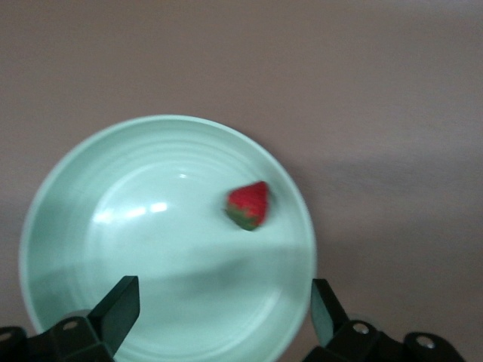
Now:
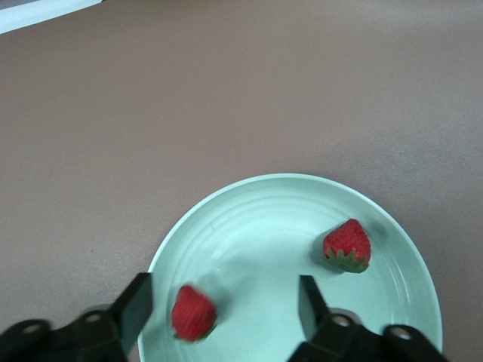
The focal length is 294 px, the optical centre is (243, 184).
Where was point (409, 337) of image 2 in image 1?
on the gripper
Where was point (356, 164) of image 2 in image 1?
[285, 131]
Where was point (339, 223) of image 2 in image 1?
[250, 183]
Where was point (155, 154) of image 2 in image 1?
[89, 73]
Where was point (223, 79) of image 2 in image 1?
[175, 12]
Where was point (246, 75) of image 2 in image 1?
[200, 14]
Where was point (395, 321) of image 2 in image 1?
[277, 284]
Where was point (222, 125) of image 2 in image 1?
[162, 60]
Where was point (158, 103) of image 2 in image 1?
[102, 21]
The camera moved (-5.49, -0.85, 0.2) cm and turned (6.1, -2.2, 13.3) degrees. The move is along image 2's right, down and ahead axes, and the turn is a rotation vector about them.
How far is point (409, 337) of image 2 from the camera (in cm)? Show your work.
Match in image 1: it moves with the camera, so can't triangulate
Depth by eye ≈ 9.7 cm
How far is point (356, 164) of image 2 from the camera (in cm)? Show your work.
Match in image 1: (285, 131)
Lens distortion: small
With the camera's turn undone = (285, 131) rotated by (-6.1, 2.2, -13.3) degrees = (286, 153)
Parallax in x = 286 - 356 = -70 px
Pixels from centre = 286 - 243 = 43 px
Depth = (focal length * move right - pixels from centre * move ahead) / parallax = (294 * (-5.49) - 43 * 0.2) / (-70) = (-1614.06 - 8.6) / (-70) = -1622.66 / (-70) = 23.2 cm
